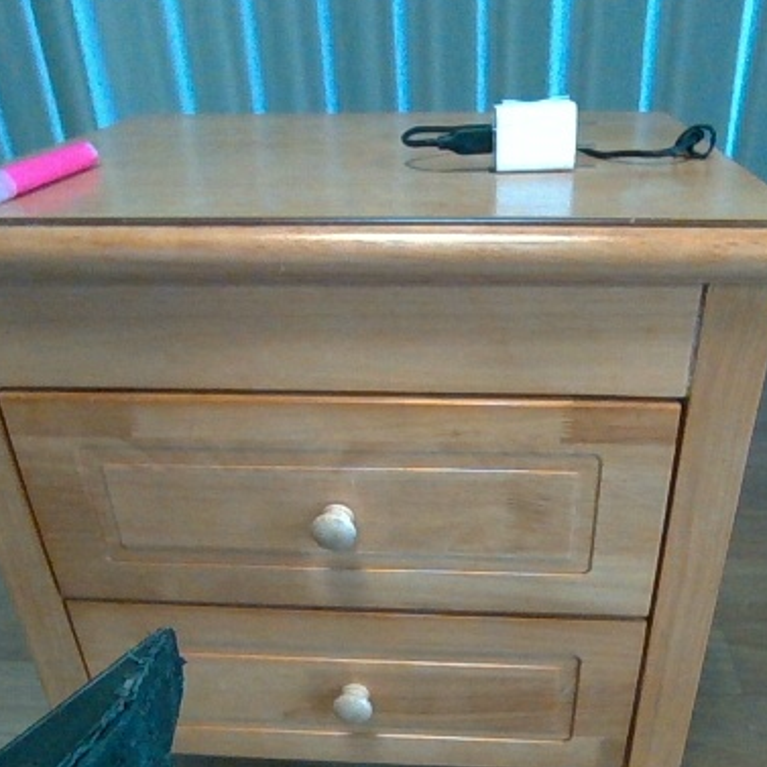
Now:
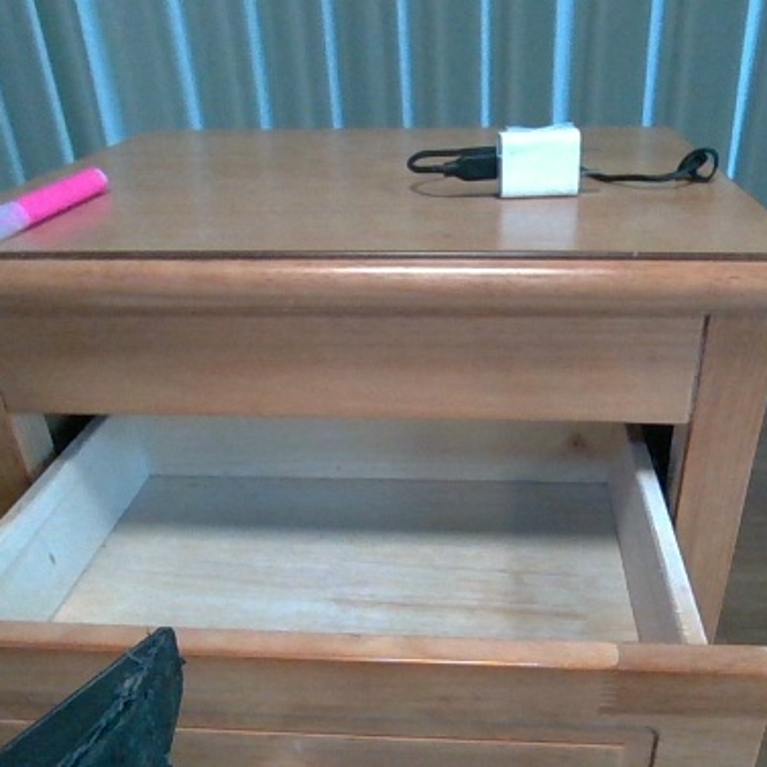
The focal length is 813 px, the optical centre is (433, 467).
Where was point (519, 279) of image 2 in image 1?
[514, 246]
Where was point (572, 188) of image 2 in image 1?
[568, 162]
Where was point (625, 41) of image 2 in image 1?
[621, 38]
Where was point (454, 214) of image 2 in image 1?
[449, 186]
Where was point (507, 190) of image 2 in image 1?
[502, 164]
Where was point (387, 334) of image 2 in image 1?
[380, 304]
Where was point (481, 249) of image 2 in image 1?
[475, 216]
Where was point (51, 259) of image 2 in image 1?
[38, 226]
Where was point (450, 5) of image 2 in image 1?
[446, 0]
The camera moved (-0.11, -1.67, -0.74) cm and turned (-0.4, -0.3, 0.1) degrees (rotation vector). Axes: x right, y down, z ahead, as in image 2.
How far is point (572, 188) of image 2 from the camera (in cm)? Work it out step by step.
Match in image 1: (568, 162)
Lens distortion: small
Without the rotation = (568, 162) rotated by (0.4, 0.3, -0.1) degrees = (572, 155)
Disparity in y = 155 - 188 = -33 px
Pixels from centre = 155 - 467 = -312 px
Depth = (focal length * move down - pixels from centre * move ahead) / disparity = (813 * (-1.67) - (-312) * (-0.74)) / (-33) = (-1357.71 - 230.88) / (-33) = -1588.59 / (-33) = 48.1 cm
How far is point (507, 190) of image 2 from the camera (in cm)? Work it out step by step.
Match in image 1: (502, 164)
Lens distortion: small
Without the rotation = (502, 164) rotated by (0.4, 0.3, -0.1) degrees = (506, 157)
Disparity in y = 157 - 190 = -33 px
Pixels from centre = 157 - 467 = -310 px
Depth = (focal length * move down - pixels from centre * move ahead) / disparity = (813 * (-1.67) - (-310) * (-0.74)) / (-33) = (-1357.71 - 229.4) / (-33) = -1587.11 / (-33) = 48.1 cm
